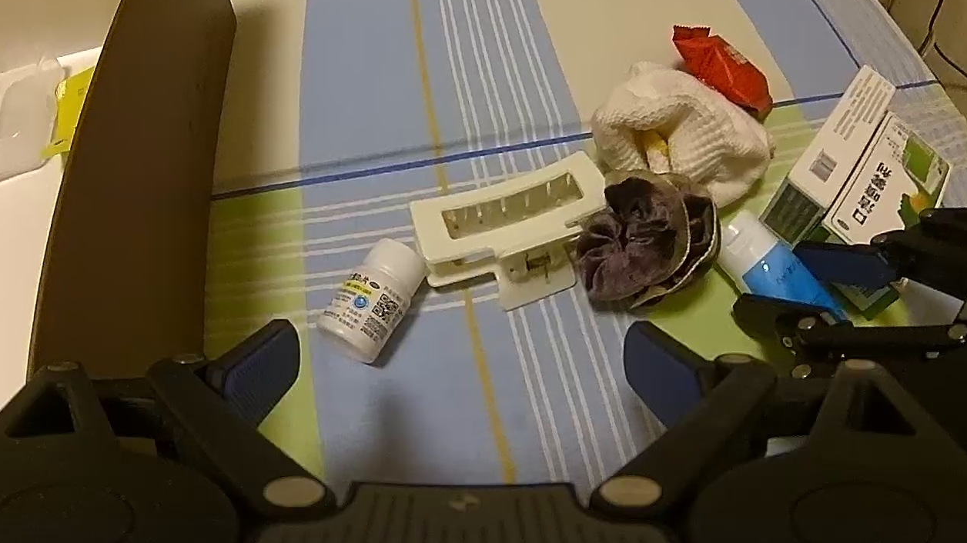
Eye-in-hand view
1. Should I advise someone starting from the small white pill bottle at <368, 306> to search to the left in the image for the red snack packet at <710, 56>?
no
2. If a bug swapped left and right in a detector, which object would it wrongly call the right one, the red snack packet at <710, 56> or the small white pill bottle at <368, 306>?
the small white pill bottle
